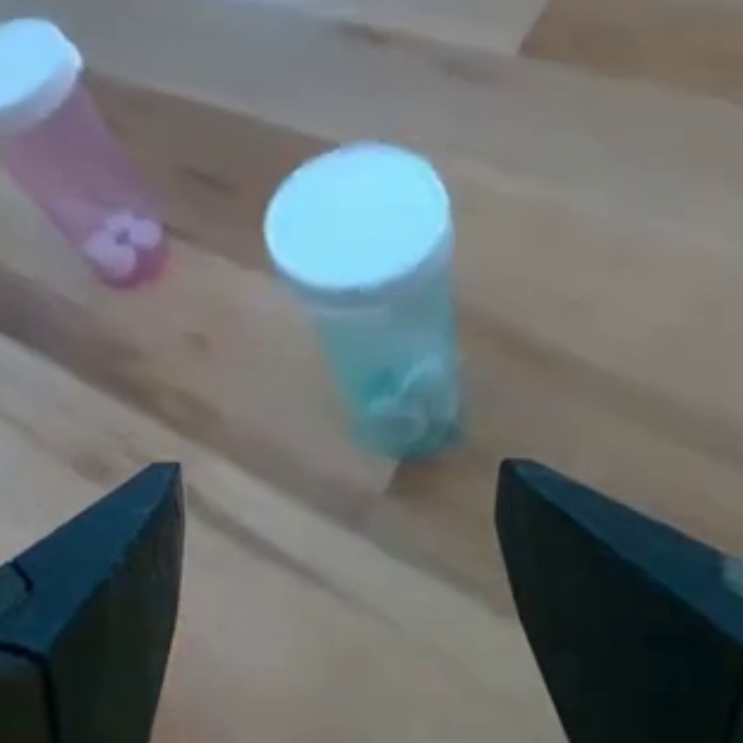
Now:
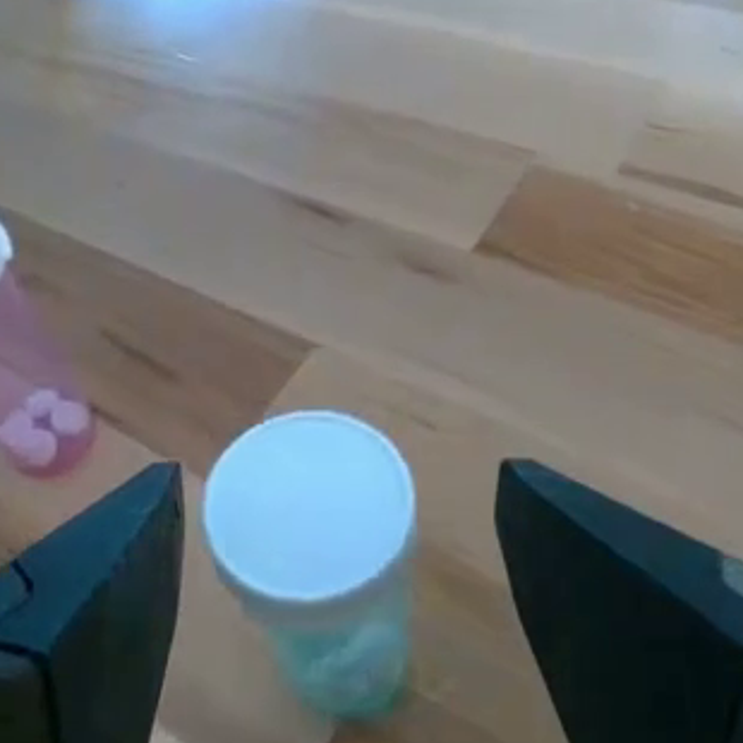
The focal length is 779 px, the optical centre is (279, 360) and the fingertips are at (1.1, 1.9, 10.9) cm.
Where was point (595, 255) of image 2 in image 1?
[638, 44]
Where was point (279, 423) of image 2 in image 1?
[327, 158]
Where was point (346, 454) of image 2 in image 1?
[390, 174]
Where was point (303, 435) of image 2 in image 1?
[351, 163]
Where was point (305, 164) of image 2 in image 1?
out of view
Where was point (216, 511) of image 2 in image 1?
[276, 229]
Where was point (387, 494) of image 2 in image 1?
[423, 203]
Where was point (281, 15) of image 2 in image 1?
out of view
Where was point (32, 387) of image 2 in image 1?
[111, 205]
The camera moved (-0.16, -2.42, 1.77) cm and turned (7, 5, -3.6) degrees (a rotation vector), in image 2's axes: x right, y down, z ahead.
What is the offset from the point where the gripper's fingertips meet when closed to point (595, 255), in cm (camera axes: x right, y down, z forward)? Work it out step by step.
Match in image 1: (638, 44)
Lens distortion: small
Corrected for the turn = (638, 44) rotated by (-7, -5, 3.6) degrees = (561, 178)
Parallax in y = 178 - 255 = -77 px
Pixels from centre = 178 - 360 = -182 px
Depth = (focal length × move down - pixels from centre × move ahead) / parallax = (779 × (-2.42) - (-182) × 1.77) / (-77) = (-1885.18 - (-322.14)) / (-77) = -1563.04 / (-77) = 20.3 cm
Right of the camera = (x - centre x) × depth / focal length = (595 - 279) × 20.3 / 779 = 8.2 cm
Down from the camera = (y - centre y) × depth / focal length = (255 - 360) × 20.3 / 779 = -2.7 cm
From the fingertips = (right, down, depth) - fingertips = (8.2, -2.7, 20.3) - (1.1, 1.9, 10.9) = (7.1, -4.6, 9.4) cm
Between the fingers? no
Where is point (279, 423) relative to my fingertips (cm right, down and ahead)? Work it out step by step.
Match in image 1: (327, 158)
Lens distortion: small
Corrected for the turn = (327, 158) rotated by (-7, -5, 3.6) degrees = (268, 258)
Parallax in y = 258 - 423 = -165 px
Pixels from centre = 258 - 360 = -102 px
Depth = (focal length × move down - pixels from centre × move ahead) / parallax = (779 × (-2.42) - (-102) × 1.77) / (-165) = (-1885.18 - (-180.54)) / (-165) = -1704.64 / (-165) = 10.3 cm
Right of the camera = (x - centre x) × depth / focal length = (279 - 279) × 10.3 / 779 = 0.0 cm
Down from the camera = (y - centre y) × depth / focal length = (423 - 360) × 10.3 / 779 = 0.8 cm
From the fingertips = (right, down, depth) - fingertips = (0.0, 0.8, 10.3) - (1.1, 1.9, 10.9) = (-1.1, -1.1, -0.6) cm
Between the fingers? maybe
